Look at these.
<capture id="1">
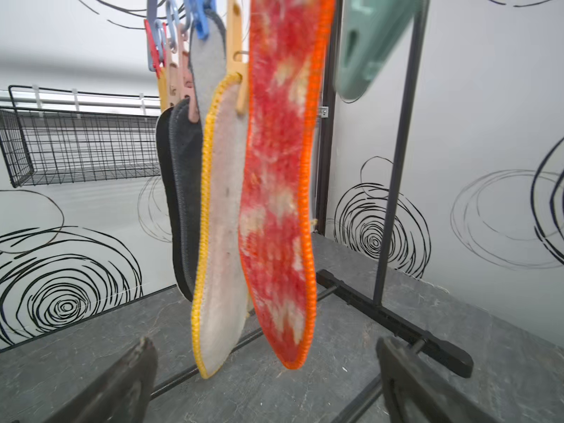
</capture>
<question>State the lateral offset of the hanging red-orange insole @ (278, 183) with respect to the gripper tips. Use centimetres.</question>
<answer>right by 0.8 centimeters</answer>
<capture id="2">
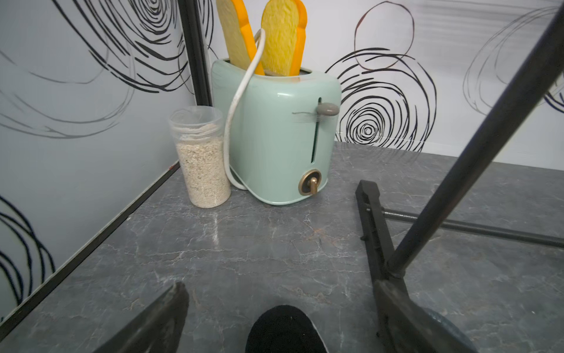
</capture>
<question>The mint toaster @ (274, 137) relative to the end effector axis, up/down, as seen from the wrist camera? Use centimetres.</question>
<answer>up by 2.6 centimeters</answer>
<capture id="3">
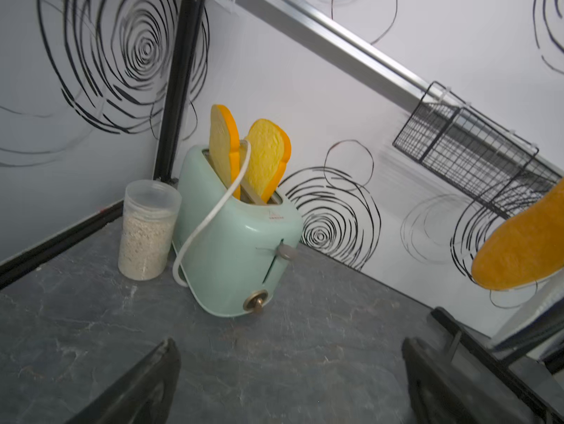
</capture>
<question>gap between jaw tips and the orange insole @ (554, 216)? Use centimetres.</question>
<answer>37.0 centimeters</answer>
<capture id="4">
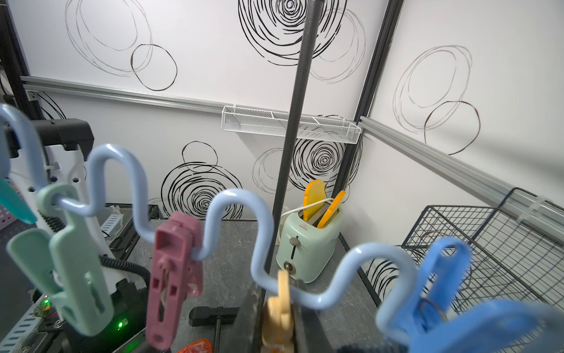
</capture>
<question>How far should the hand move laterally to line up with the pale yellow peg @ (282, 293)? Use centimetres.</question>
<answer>right by 0.2 centimeters</answer>
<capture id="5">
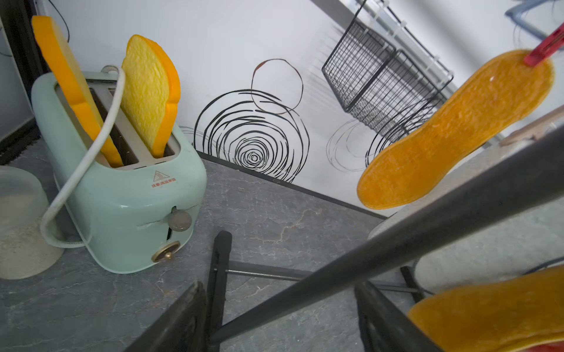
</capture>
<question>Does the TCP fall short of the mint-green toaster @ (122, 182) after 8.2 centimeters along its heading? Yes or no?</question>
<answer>yes</answer>
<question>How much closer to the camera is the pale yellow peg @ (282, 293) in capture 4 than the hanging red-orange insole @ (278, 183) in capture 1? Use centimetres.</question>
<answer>6.9 centimeters</answer>
